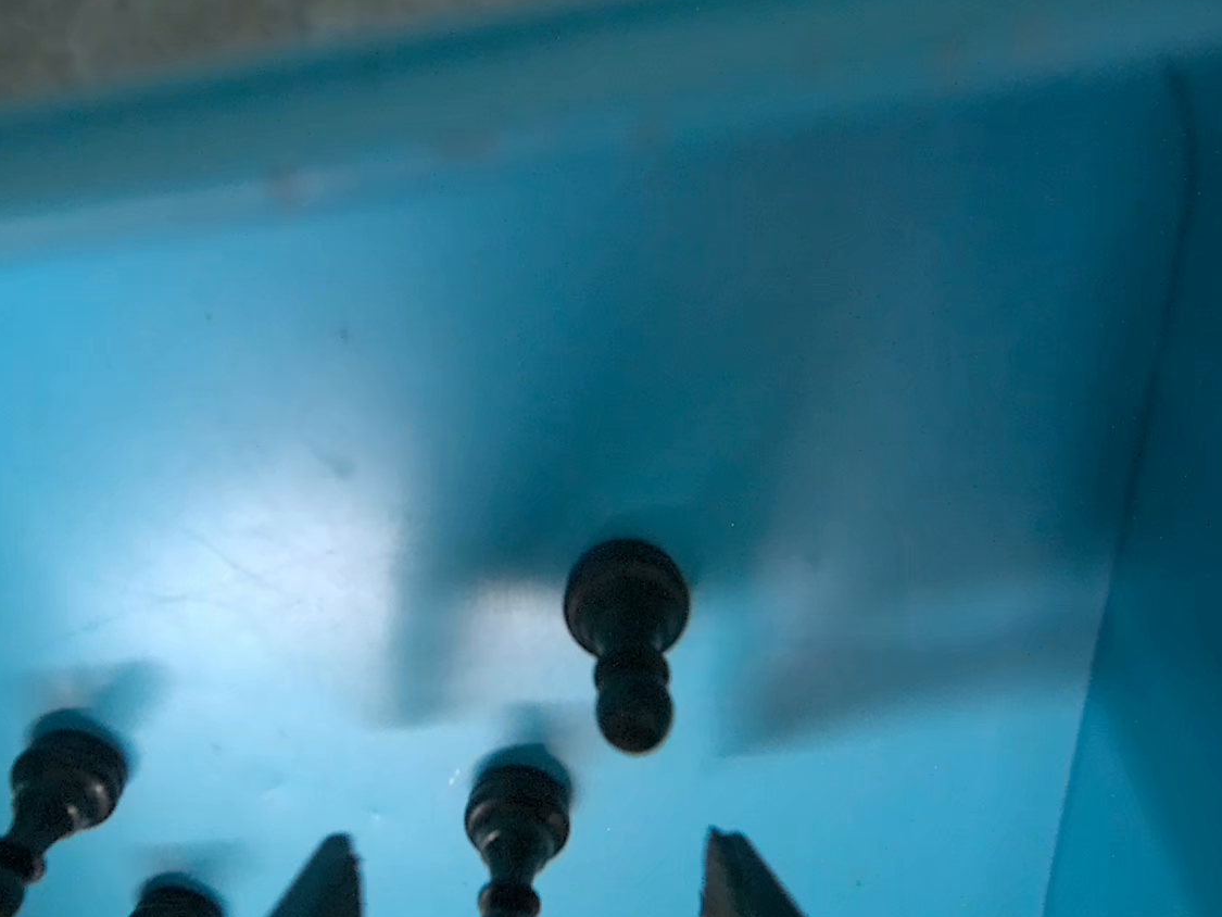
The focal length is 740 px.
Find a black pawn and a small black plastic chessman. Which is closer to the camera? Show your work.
Black pawn: at (626, 591), depth ≈ 8.8 cm
Small black plastic chessman: at (68, 773), depth ≈ 10.8 cm
Compare the depths: 8.8 < 10.8
Closer to the camera: black pawn
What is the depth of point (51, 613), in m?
0.102
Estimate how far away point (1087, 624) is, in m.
0.093
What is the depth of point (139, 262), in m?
0.081
